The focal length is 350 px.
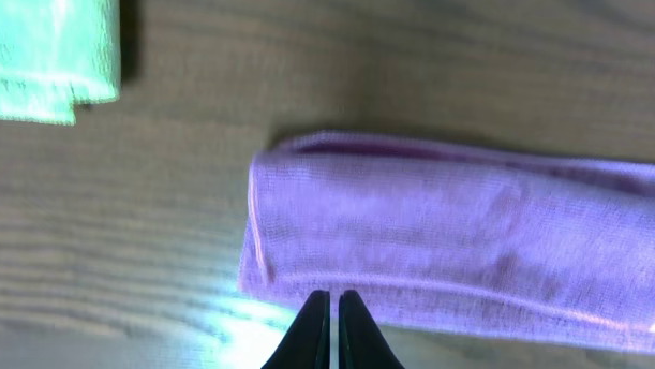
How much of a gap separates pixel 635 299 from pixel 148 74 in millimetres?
338

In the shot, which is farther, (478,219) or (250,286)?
(250,286)

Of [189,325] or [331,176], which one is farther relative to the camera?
[189,325]

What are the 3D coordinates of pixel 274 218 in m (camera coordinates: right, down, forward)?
(-0.029, 0.019, 0.193)

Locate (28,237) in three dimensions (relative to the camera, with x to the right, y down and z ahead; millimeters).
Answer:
(-197, 35, 229)

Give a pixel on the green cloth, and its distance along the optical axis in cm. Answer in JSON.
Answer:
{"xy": [45, 50], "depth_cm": 19.0}

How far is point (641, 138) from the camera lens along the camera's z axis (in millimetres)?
217

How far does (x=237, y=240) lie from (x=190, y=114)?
0.087 meters

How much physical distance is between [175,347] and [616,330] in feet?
0.936

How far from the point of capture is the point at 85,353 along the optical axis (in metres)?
0.231

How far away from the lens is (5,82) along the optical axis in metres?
0.190

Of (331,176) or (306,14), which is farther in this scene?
(306,14)

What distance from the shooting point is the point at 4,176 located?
228 mm

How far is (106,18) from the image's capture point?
19.5cm

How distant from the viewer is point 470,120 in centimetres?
21.9

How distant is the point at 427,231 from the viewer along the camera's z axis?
0.200m

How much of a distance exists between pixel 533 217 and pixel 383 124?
0.105 m

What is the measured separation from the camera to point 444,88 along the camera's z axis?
21.9 cm
